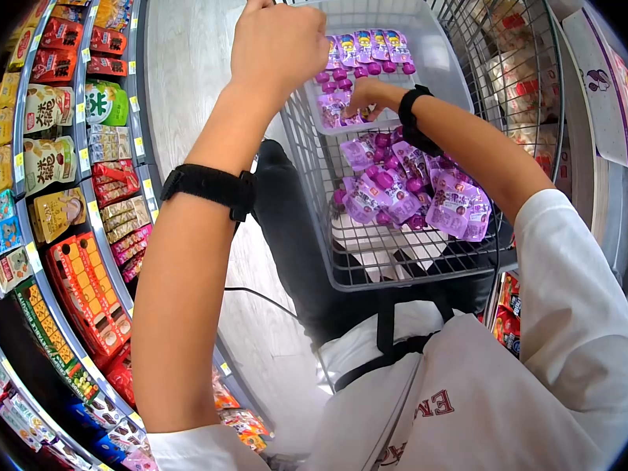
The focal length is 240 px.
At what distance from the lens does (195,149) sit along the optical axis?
0.152m

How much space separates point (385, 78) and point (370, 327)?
1.832ft

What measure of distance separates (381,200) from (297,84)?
30.9 cm

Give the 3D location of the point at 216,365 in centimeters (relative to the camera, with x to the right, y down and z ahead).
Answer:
(-56.9, 74.8, 118.0)

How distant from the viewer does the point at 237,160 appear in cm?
15.0

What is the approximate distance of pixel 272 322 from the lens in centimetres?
126.0

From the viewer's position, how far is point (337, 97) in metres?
0.462

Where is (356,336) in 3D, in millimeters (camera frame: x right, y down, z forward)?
(80, 189, 425)

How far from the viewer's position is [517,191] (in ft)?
0.538

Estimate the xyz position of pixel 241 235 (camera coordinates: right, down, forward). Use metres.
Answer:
(-0.327, -0.002, 1.066)

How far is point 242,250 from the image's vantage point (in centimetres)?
110.1

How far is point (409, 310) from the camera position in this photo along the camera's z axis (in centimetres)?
42.6

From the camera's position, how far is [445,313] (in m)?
0.417

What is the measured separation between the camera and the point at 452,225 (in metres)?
0.364
